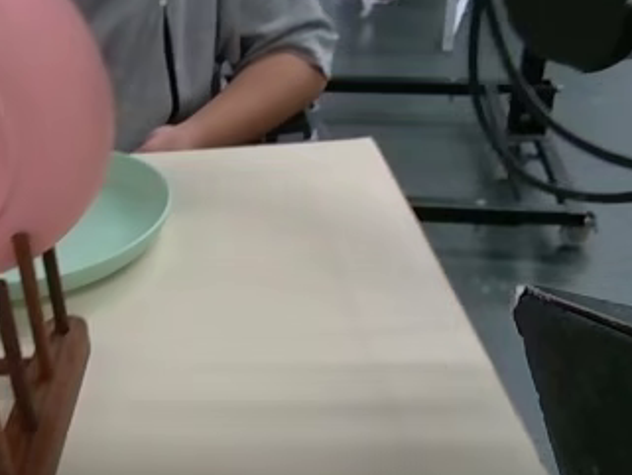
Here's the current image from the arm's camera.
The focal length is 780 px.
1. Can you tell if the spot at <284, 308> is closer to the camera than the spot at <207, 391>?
No
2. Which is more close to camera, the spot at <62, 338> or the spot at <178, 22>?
The spot at <62, 338> is the nearer one.
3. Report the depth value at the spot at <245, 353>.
I'd estimate 0.406 m.
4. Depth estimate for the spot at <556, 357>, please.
Roughly 0.099 m.
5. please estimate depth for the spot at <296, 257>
Approximately 0.494 m.
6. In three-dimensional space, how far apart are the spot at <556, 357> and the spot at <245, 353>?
Somewhere around 0.319 m.
